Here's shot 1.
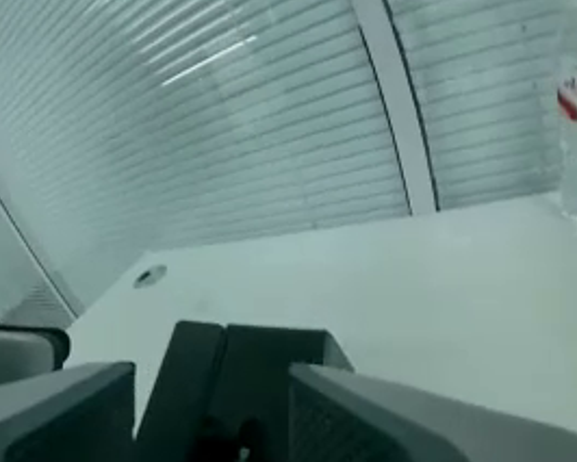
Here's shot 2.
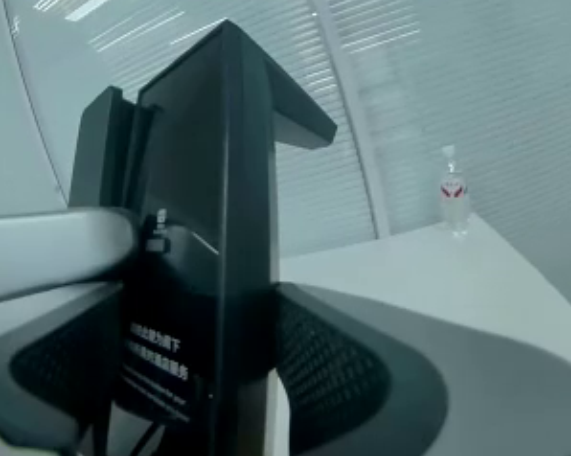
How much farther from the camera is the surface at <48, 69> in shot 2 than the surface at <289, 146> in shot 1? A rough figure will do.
21 centimetres
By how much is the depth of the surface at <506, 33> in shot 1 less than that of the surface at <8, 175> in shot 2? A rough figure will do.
58 centimetres
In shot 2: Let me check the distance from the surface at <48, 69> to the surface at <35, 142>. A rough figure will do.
approximately 31 centimetres
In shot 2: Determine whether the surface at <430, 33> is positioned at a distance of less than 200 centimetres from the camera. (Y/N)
Y
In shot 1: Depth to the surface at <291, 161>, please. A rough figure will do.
approximately 50 centimetres
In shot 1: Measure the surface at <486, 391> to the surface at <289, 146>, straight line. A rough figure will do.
approximately 39 centimetres
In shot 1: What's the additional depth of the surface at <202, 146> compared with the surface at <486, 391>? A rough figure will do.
approximately 30 centimetres
